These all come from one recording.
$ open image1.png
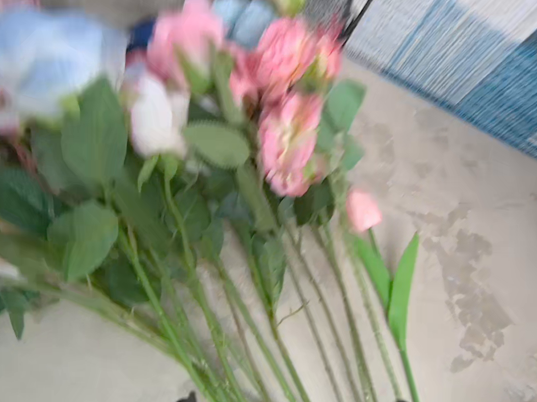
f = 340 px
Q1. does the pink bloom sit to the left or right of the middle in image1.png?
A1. right

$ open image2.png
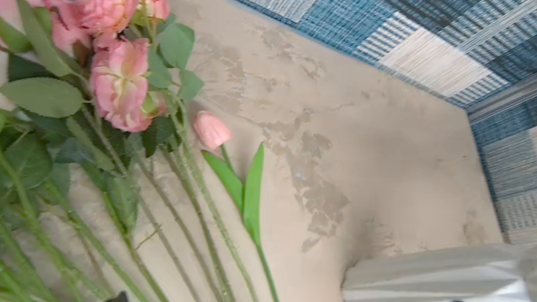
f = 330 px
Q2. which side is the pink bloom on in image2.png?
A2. left

